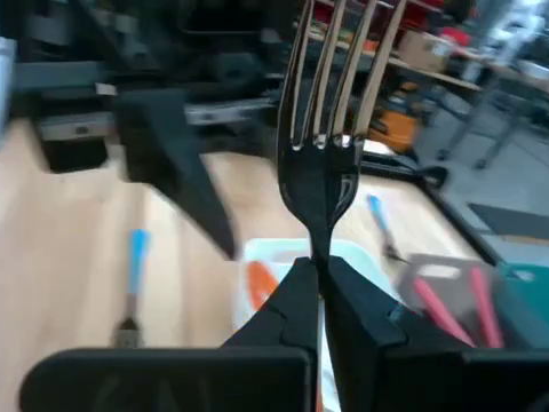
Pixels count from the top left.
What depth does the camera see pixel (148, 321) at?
Roughly 33.5 centimeters

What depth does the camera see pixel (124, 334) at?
Roughly 31.5 centimeters

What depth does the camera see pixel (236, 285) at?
Roughly 40.2 centimeters

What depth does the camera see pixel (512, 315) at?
Roughly 41.2 centimeters

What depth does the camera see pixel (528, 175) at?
Roughly 395.9 centimeters

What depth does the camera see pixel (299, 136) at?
Roughly 10.6 centimeters

